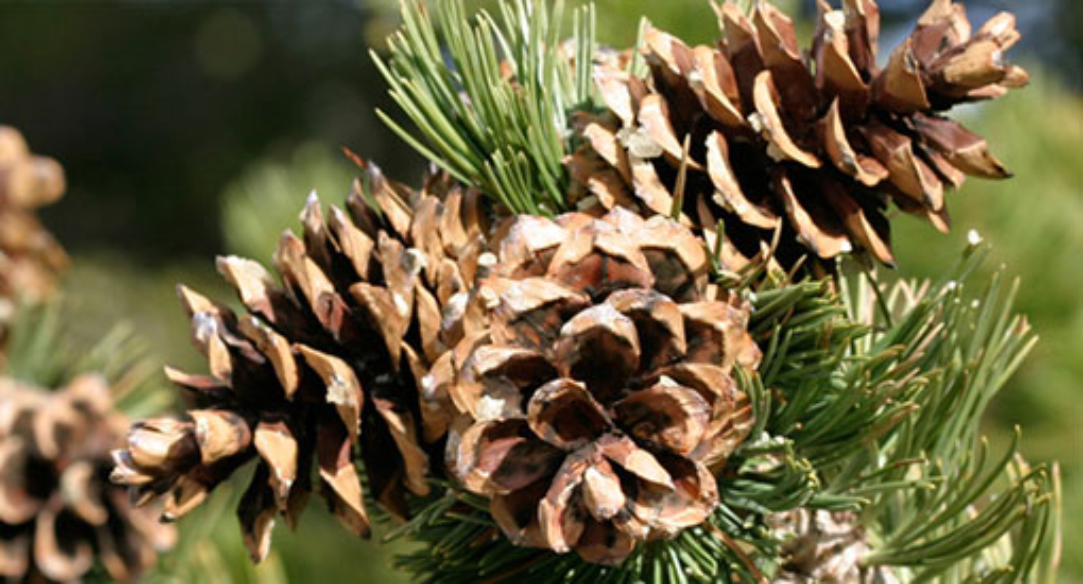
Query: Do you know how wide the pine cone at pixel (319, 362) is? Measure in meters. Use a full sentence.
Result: Side to side, the width of the pine cone at pixel (319, 362) is about 0.051 m.
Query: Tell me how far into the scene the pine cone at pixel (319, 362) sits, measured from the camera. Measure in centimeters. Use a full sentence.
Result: The pine cone at pixel (319, 362) has a depth from the camera of 33.8 cm.
